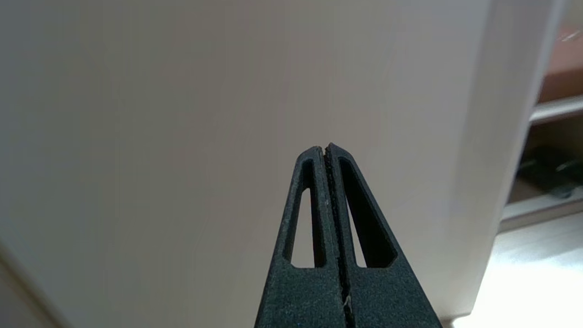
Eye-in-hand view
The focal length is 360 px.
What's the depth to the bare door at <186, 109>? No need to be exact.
About 20 in
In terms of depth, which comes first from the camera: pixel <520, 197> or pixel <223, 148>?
Pixel <223, 148>
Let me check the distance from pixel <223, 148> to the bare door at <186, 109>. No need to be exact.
About 3 in
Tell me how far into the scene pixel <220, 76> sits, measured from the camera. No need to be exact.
About 19 in
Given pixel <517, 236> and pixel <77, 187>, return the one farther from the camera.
Pixel <517, 236>
